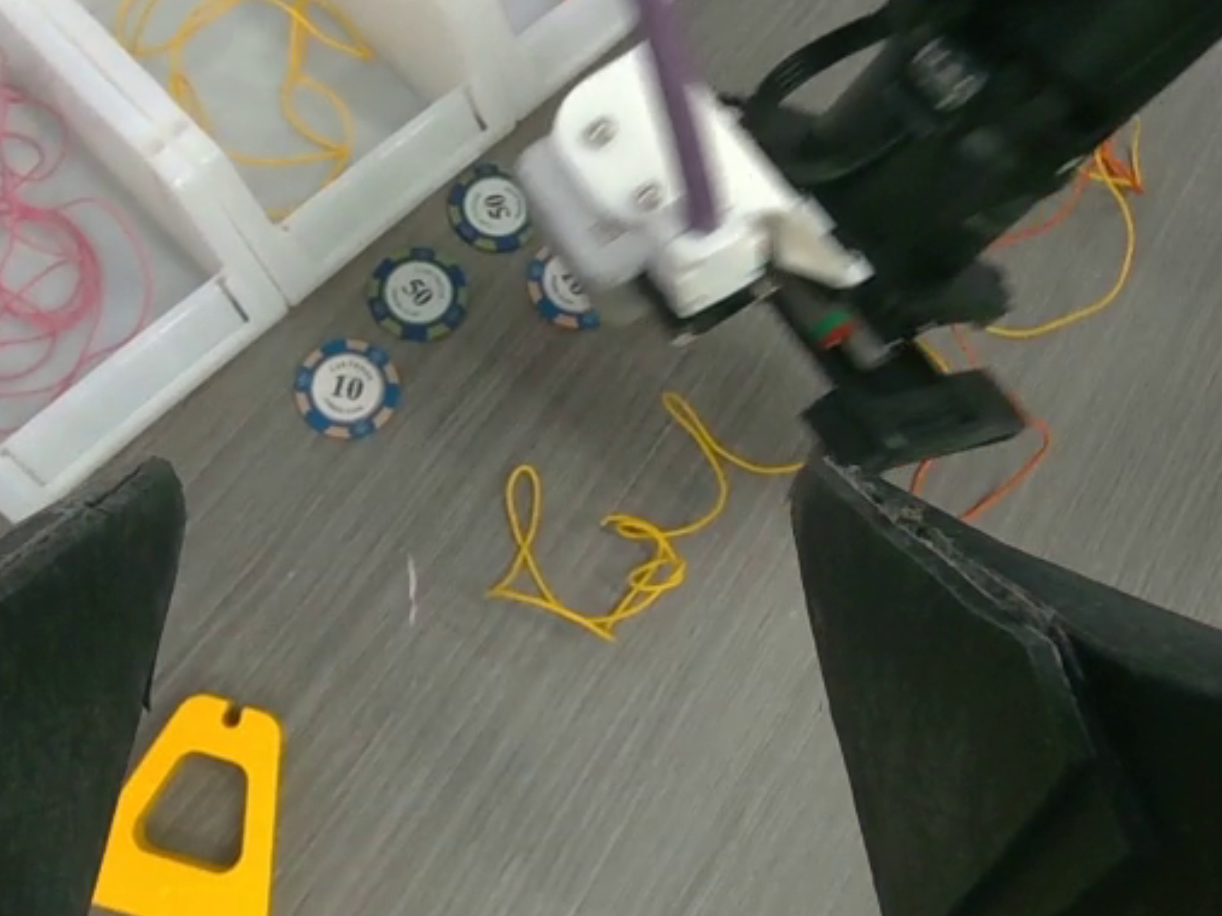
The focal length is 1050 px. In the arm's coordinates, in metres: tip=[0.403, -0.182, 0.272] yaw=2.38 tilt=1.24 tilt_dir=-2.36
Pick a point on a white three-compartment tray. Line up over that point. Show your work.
White three-compartment tray: pixel (116, 396)
Spot straight below the gripper: (451, 650)
Offset right in the picture ~ -0.119 m
Offset up in the picture ~ 0.079 m
Picture right, in the arm's axes = (cos(yaw), sin(yaw)) = (cos(2.38), sin(2.38)) = (-0.724, 0.690)
Picture up, in the arm's axes = (-sin(yaw), cos(yaw)) = (-0.690, -0.724)
Move = offset right * picture right + offset up * picture up = -0.119 * (-0.724, 0.690) + 0.079 * (-0.690, -0.724) = (0.032, -0.139) m
New position = tip + move = (0.403, -0.182) + (0.032, -0.139) = (0.435, -0.321) m
Length of the move = sqrt(0.032**2 + (-0.139)**2) = 0.143 m
Lined up to begin with (within 0.02 m)? 0.143 >= 0.02, so no
